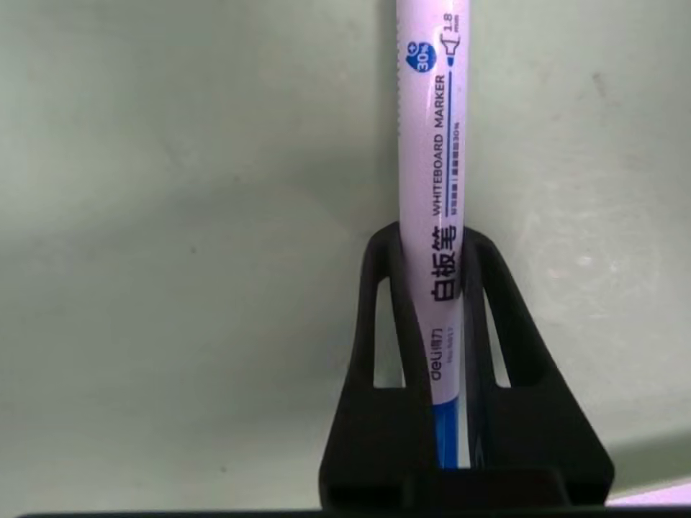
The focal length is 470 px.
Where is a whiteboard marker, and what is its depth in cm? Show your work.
Location: (431, 165)
Opposite edges: (400, 234), (463, 234)
Apparent size = 463 - 400 = 63 px
Actual size: about 1.4 cm
Depth = focal length * actual size / apparent size = 470 * 1.4 / 63 = 10.4 cm
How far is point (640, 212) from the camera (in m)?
0.120
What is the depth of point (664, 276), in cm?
12.4
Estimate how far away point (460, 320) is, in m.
0.108
